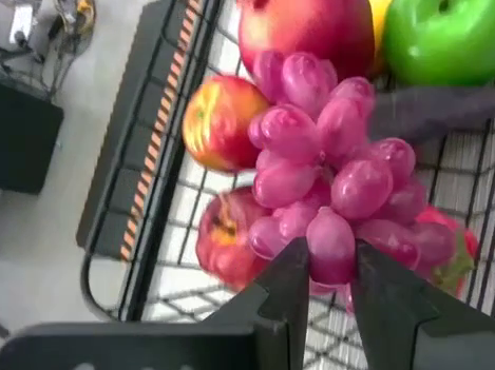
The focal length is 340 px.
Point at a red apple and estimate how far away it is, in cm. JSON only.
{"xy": [228, 258], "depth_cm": 19.3}
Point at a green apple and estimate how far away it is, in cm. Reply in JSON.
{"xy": [451, 37], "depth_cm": 17.7}
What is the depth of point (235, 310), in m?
0.062
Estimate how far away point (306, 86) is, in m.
0.111
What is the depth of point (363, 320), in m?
0.086
